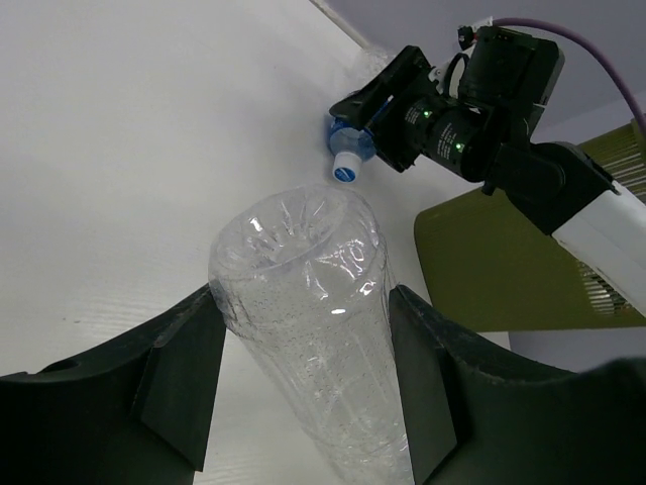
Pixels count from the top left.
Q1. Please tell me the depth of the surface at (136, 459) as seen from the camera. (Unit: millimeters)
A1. 78 millimeters

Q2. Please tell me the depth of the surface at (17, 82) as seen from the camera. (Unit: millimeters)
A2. 258 millimeters

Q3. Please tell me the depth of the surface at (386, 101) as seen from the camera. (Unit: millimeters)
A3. 412 millimeters

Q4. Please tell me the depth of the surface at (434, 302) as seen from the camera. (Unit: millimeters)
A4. 576 millimeters

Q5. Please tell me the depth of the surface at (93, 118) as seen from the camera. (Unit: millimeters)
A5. 288 millimeters

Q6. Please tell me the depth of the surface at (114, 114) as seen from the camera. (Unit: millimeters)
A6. 300 millimeters

